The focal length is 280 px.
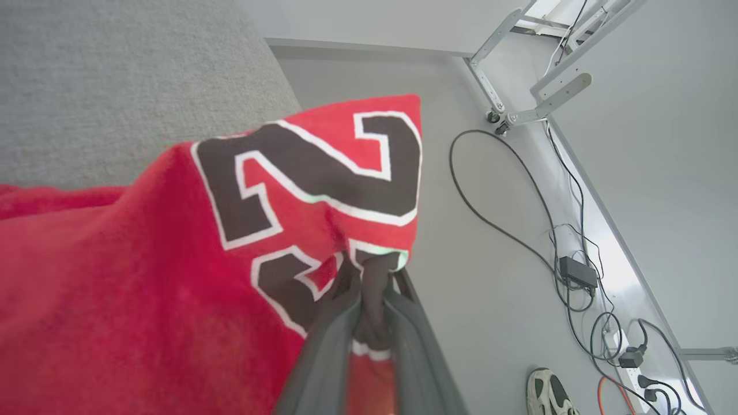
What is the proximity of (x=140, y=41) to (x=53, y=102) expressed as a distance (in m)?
0.068

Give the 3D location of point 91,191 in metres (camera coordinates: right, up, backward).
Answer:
(-0.119, 0.016, -0.118)

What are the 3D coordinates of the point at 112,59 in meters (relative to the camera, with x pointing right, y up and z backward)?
(-0.144, 0.095, -0.152)

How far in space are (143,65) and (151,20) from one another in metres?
0.048

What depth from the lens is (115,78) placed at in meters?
0.148

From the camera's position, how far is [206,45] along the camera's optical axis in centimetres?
19.1

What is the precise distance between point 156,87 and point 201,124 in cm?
3.3

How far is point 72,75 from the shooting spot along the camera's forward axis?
0.138 metres

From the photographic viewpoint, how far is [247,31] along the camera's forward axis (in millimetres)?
220

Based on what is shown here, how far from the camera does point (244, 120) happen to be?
175 mm

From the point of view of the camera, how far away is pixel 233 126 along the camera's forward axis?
169mm

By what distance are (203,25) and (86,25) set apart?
7.0 centimetres

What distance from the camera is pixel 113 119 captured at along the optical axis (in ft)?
0.453

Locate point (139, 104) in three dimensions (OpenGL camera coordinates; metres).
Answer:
(-0.123, 0.067, -0.148)

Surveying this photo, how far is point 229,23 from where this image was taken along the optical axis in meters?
0.214

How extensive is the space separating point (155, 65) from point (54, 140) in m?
0.073

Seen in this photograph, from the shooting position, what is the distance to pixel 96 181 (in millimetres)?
123
